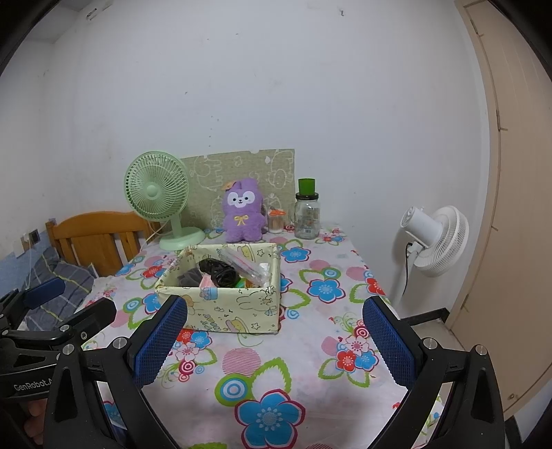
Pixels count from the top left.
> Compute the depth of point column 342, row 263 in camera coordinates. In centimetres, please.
Around 52.3 centimetres
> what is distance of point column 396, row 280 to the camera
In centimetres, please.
Around 91.2 centimetres
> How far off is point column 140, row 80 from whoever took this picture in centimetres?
Around 56.0 centimetres
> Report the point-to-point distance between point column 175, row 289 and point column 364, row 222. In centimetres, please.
Around 73.7 centimetres
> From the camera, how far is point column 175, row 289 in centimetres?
Around 28.8 centimetres
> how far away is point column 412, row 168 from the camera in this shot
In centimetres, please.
Around 70.8 centimetres
